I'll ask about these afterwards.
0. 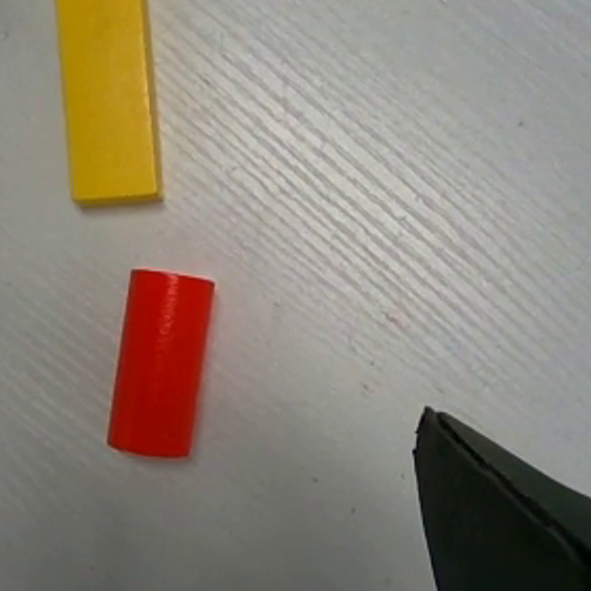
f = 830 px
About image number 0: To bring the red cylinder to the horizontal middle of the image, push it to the right.
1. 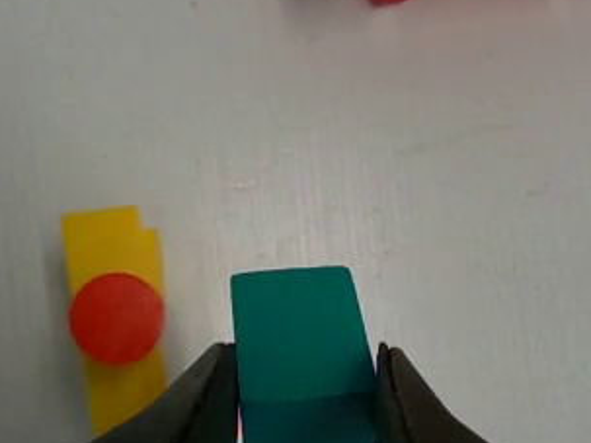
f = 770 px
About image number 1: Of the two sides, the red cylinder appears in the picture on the left.
